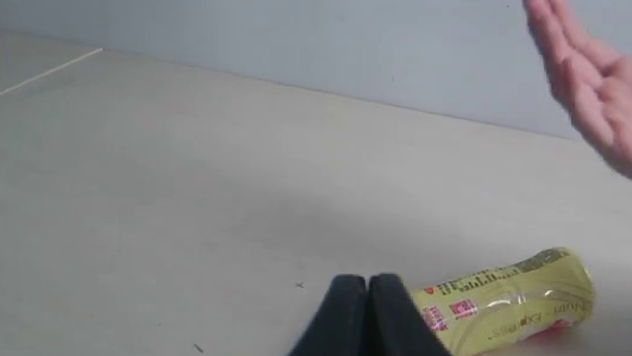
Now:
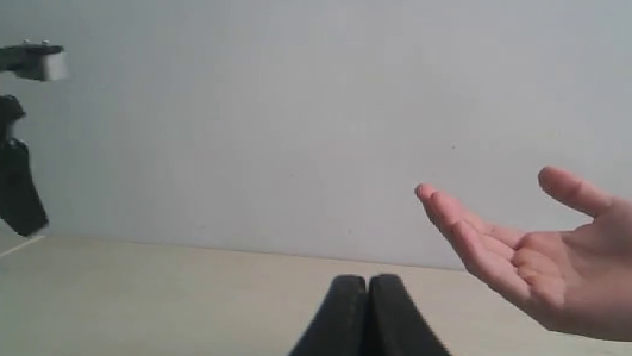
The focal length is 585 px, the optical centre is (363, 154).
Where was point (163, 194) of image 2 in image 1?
[217, 23]
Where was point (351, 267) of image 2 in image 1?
[393, 112]
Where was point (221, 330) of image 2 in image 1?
[276, 158]
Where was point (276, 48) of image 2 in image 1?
out of view
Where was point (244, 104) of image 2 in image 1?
out of view
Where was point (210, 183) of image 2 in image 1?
[263, 17]
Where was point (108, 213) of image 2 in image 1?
[163, 35]
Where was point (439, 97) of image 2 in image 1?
out of view
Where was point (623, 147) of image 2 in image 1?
out of view
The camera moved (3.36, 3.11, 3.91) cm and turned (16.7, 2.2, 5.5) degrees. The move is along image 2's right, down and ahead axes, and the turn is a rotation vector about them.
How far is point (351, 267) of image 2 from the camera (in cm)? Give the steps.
Same point in image 1: (393, 112)
Lens distortion: small
Corrected for the turn = (393, 112) rotated by (-16.7, -2.2, -5.5) degrees = (375, 283)
Shift in x = 375 - 351 = 24 px
Pixels from centre = 375 - 363 = 12 px
Depth = (focal length * move right - pixels from centre * move ahead) / shift = (585 * 3.36 - 12 * 3.91) / 24 = (1965.6 - 46.92) / 24 = 1918.68 / 24 = 79.9 cm
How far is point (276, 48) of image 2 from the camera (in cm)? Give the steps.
Same point in image 1: out of view, so can't triangulate
Depth ≈ 77.4 cm
